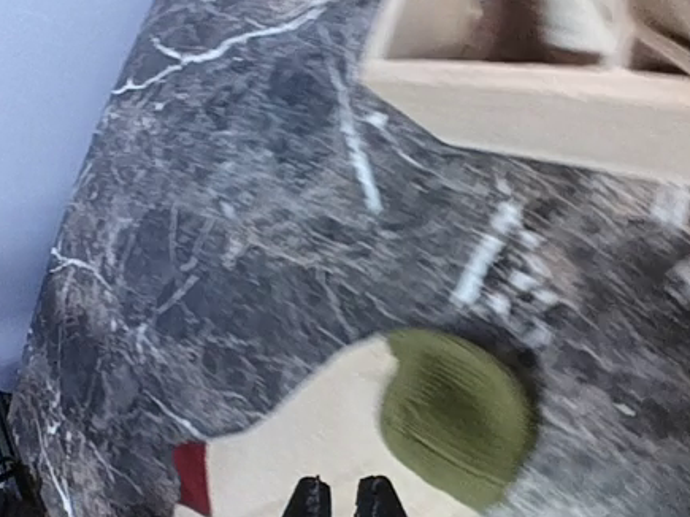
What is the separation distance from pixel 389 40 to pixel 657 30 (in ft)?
0.289

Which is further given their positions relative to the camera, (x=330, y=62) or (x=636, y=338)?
(x=330, y=62)

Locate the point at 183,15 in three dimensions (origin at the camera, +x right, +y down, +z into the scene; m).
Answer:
(-0.133, -0.197, 0.399)

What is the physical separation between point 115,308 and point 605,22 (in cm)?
33.1

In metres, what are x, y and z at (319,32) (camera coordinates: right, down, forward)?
(-0.013, -0.118, 0.268)

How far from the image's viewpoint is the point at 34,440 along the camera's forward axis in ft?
1.339

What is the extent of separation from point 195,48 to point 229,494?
29.8 cm

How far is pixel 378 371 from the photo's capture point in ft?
0.614

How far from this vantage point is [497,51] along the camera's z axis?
131 millimetres

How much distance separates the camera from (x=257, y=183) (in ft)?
0.887

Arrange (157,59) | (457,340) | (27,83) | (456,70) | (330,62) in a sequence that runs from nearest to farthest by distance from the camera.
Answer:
1. (456,70)
2. (457,340)
3. (330,62)
4. (157,59)
5. (27,83)

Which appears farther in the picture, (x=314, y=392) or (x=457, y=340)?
(x=314, y=392)

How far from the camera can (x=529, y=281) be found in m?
0.164

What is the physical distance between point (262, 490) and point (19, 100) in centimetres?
44.5

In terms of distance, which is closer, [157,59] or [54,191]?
[157,59]

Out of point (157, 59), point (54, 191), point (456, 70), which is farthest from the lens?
point (54, 191)

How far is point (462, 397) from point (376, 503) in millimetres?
85

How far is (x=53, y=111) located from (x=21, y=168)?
6.5cm

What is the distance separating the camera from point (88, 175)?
449 millimetres

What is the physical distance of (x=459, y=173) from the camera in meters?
0.191

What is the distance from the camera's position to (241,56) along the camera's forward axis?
0.315 meters

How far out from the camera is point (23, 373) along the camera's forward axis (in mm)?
460

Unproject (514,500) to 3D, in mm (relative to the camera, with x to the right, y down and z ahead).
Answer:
(51, 74, 149)
